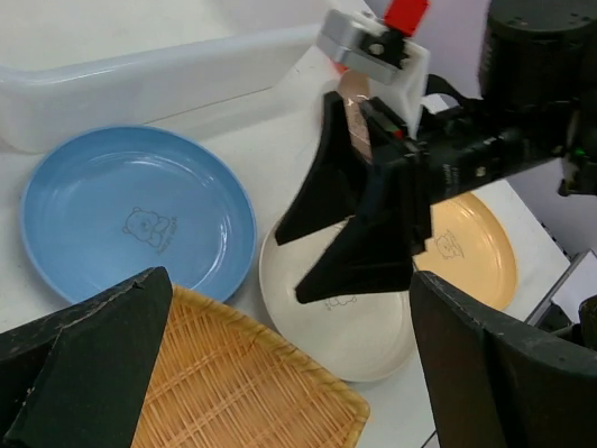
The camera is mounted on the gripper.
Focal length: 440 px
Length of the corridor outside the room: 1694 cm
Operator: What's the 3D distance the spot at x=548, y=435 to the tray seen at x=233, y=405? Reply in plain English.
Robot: They're about 33.3 centimeters apart.
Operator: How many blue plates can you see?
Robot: You can see one blue plate.
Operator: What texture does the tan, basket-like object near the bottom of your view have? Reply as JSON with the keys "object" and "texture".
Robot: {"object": "tan basket-like object", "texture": "woven"}
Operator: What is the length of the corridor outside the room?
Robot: The corridor outside the room is 1694 cm long.
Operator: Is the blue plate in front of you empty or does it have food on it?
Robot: Empty
